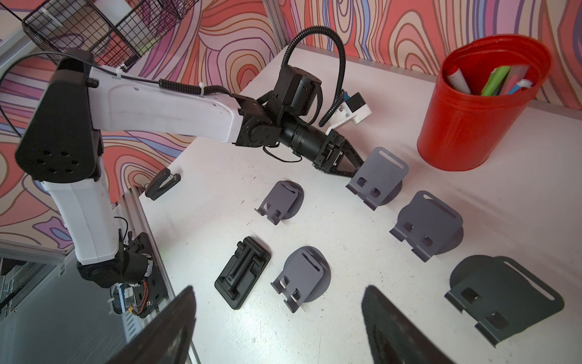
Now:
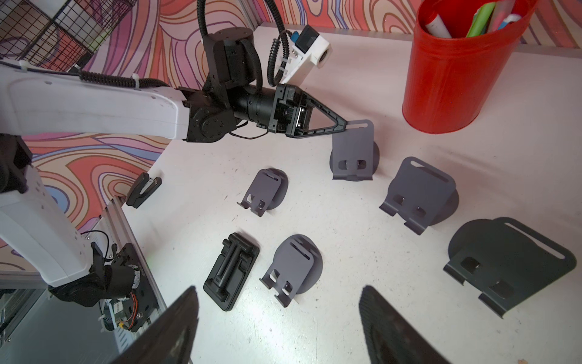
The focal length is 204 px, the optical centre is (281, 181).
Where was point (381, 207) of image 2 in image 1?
[391, 231]
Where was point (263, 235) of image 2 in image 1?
[275, 242]
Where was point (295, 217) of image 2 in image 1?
[307, 229]
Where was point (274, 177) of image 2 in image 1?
[291, 189]
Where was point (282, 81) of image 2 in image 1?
moved
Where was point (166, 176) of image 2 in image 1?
[185, 174]
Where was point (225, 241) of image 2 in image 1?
[239, 243]
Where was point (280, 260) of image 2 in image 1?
[291, 268]
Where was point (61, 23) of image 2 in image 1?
[121, 30]
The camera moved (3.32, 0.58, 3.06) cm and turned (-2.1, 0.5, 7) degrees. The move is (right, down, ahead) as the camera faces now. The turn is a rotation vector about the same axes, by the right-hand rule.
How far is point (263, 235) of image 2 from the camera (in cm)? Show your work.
Same point in image 1: (275, 242)
Lens distortion: small
With the camera's turn undone = (275, 242) rotated by (2.1, -0.5, -7) degrees = (280, 234)
Disparity in x = 280 − 263 = 17 px
Pixels from centre = 280 − 281 = -1 px
Depth = (focal length × move right − pixels from centre × move ahead) ÷ disparity = (204 × 3.32 − (-1) × 3.06) ÷ 17 = (677.28 − (-3.06)) ÷ 17 = 680.34 ÷ 17 = 40.0 cm
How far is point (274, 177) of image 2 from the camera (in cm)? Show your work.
Same point in image 1: (291, 189)
Lens distortion: small
With the camera's turn undone = (291, 189) rotated by (2.1, -0.5, -7) degrees = (290, 180)
Disparity in x = 290 − 274 = 16 px
Pixels from centre = 290 − 281 = 9 px
Depth = (focal length × move right − pixels from centre × move ahead) ÷ disparity = (204 × 3.32 − 9 × 3.06) ÷ 16 = (677.28 − 27.54) ÷ 16 = 649.74 ÷ 16 = 40.6 cm
